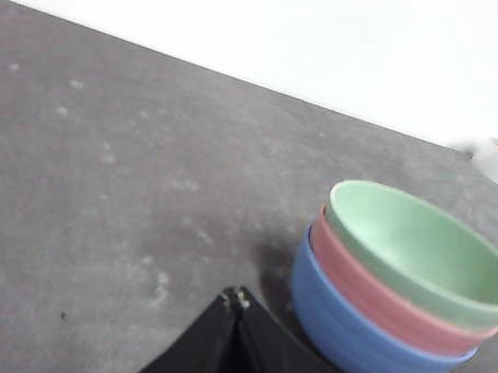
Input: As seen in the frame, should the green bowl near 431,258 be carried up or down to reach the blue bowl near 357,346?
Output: down
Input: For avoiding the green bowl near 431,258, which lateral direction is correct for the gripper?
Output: left
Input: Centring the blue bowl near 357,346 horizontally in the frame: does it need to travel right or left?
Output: left
